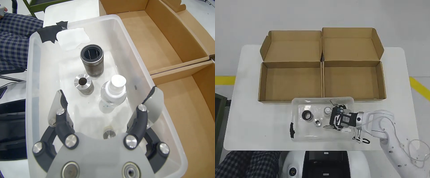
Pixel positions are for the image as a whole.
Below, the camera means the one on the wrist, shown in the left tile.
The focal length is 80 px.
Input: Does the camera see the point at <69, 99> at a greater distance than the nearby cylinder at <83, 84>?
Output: yep
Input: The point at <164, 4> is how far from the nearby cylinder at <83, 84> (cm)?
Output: 38
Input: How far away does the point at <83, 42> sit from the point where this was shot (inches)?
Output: 8
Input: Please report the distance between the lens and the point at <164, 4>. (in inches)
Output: 10
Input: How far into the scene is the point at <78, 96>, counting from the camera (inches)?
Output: 8
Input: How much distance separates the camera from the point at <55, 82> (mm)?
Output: 219
